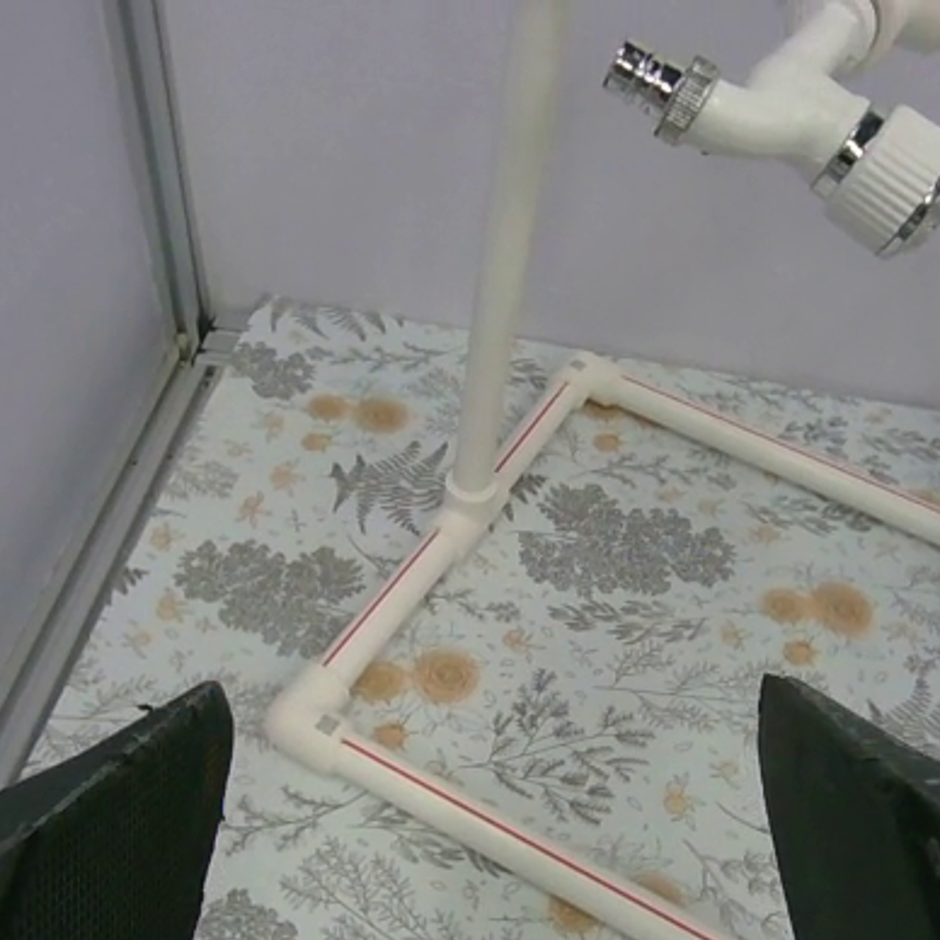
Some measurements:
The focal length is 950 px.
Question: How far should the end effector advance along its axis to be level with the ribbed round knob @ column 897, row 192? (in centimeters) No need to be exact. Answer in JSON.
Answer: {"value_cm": 18}

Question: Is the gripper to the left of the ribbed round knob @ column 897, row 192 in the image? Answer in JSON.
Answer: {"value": true}

